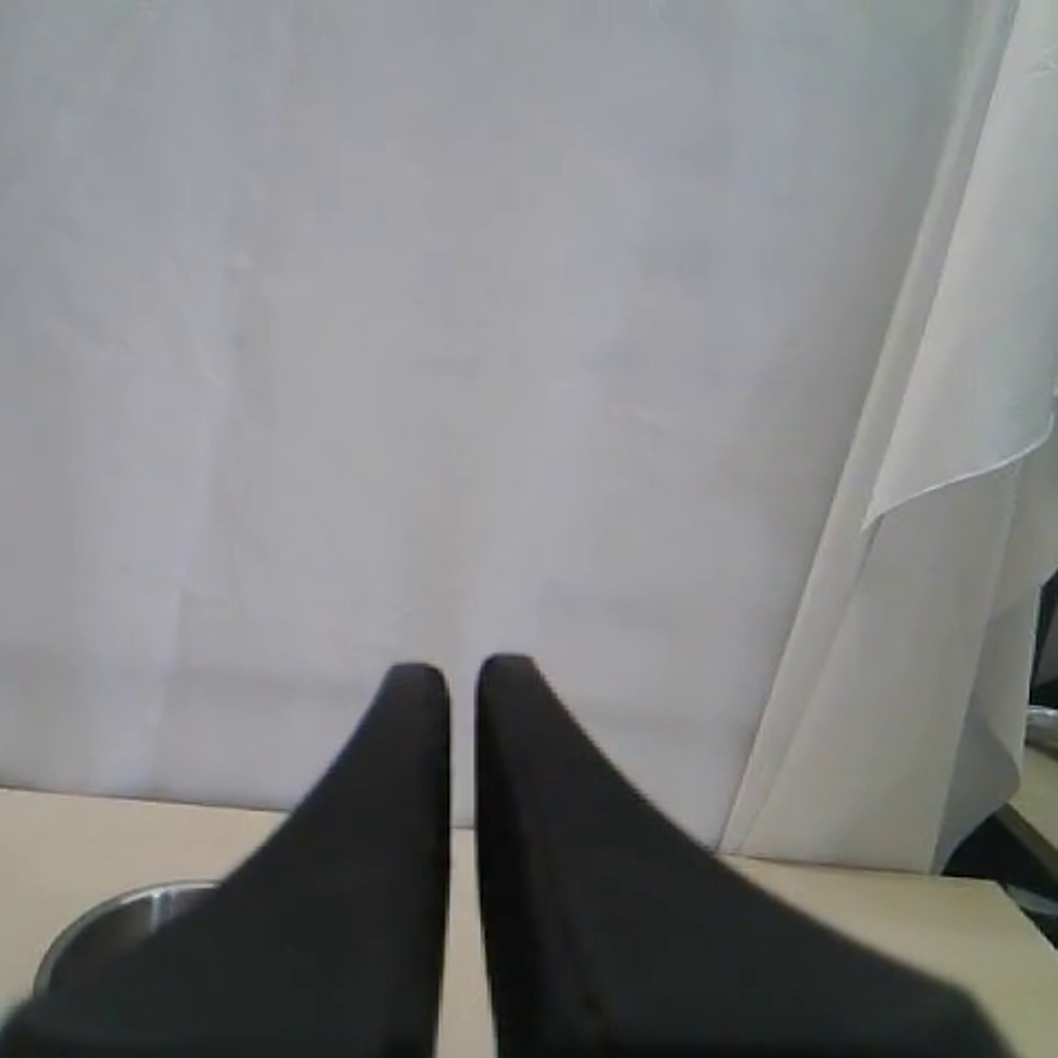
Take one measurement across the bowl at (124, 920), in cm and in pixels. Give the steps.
True size: about 11.3 cm
Edge pixels: (38, 970), (188, 882)
Size in the image = sqrt((188 - 38)^2 + (970 - 882)^2) = 174 px
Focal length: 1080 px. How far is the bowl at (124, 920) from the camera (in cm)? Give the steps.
Distance from the camera = focal length * true size / size in the image = 1080 * 11.3 / 174 = 70.1 cm
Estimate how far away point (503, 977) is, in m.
0.100
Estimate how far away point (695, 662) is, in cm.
87.9
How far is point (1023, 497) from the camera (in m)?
0.838
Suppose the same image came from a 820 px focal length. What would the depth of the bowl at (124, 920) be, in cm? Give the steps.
Distance from the camera = focal length * true size / size in the image = 820 * 11.3 / 174 = 53.3 cm
